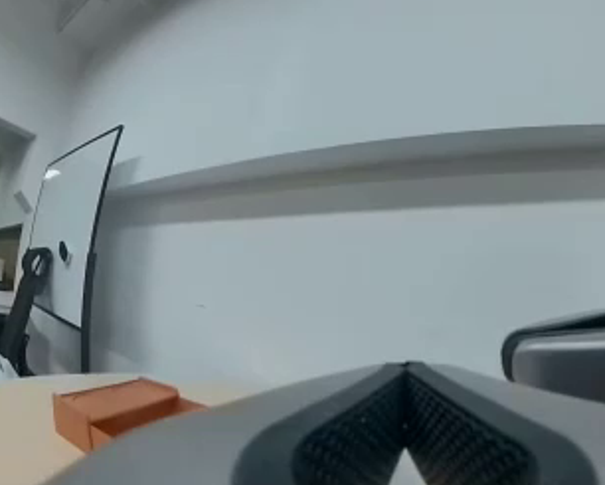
Of the two, the spot at pixel [161, 359] and the spot at pixel [489, 270], which is closest to the camera? Use a full sentence.
=> Between the spot at pixel [161, 359] and the spot at pixel [489, 270], the one closer to the camera is the spot at pixel [489, 270].
Are the camera and the spot at pixel [200, 119] less than 80 inches apart? True or false?
=> true
Is the spot at pixel [412, 105] nearer to the point the photo was taken from than the spot at pixel [210, 62]? True or false?
=> true
At what distance from the camera does the spot at pixel [584, 216] appear? Use a full sentence.
=> The distance between the camera and the spot at pixel [584, 216] comes out to 21.8 inches.
Give me the depth of the spot at pixel [277, 26]. Use a full sentence.
=> In this image, the depth of the spot at pixel [277, 26] is roughly 44.3 inches.
How far is the spot at pixel [277, 26] located from the spot at pixel [200, 119]? Use a full sentence.
=> The distance from the spot at pixel [277, 26] to the spot at pixel [200, 119] is 19.8 inches.
